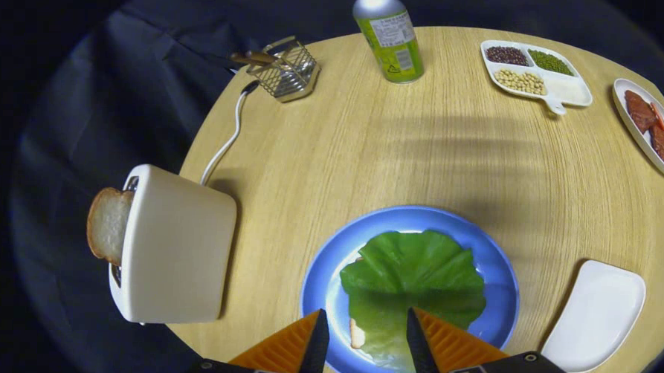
- 3D dist the bread at [357, 334] to the toaster at [176, 250]: 233 mm.
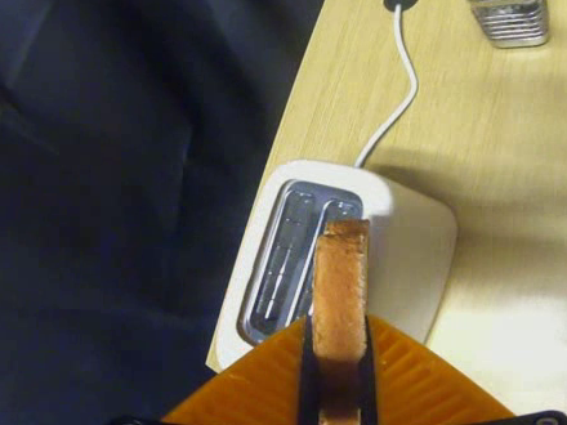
- 3D dist the browned toast at [342, 302] to the toaster at [405, 250]: 167 mm.
